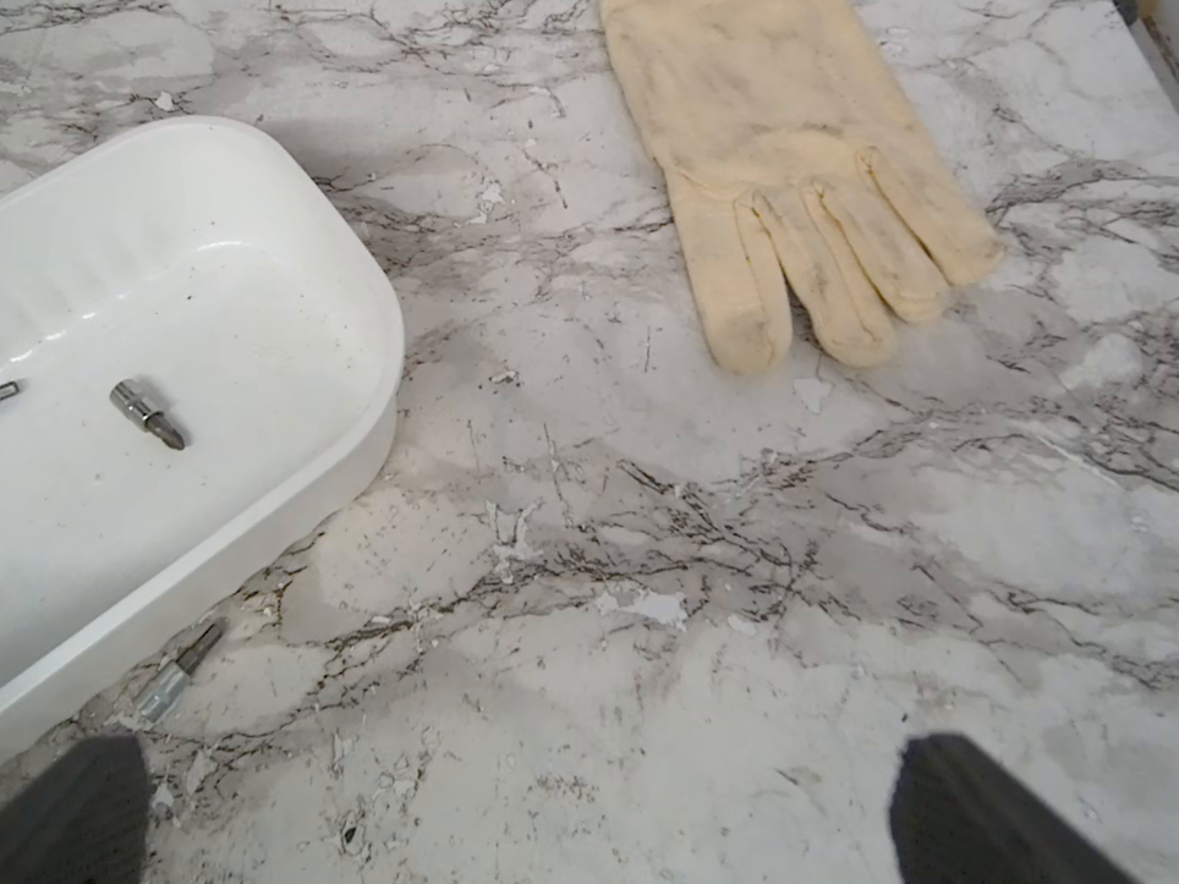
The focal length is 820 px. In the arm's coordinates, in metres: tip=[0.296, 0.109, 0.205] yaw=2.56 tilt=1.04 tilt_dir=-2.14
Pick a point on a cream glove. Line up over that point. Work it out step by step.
Cream glove: at (782, 131)
Going straight down, the gripper lands at: (518, 857)
Offset right in the image ≈ 0.127 m
Offset up in the image ≈ 0.273 m
Image right, in the arm's axes = (cos(yaw), sin(yaw)) = (cos(2.56), sin(2.56)) = (-0.836, 0.549)
Image up, in the arm's axes = (-sin(yaw), cos(yaw)) = (-0.549, -0.836)
Move = offset right × image right + offset up × image up = 0.127 × (-0.836, 0.549) + 0.273 × (-0.549, -0.836) = (-0.256, -0.159) m
New position = tip + move = (0.296, 0.109) + (-0.256, -0.159) = (0.040, -0.050) m
Distance to move = √((-0.256)² + (-0.159)²) = 0.301 m
Lined up to begin with (within 0.02 m)? 0.301 ≥ 0.02, so no
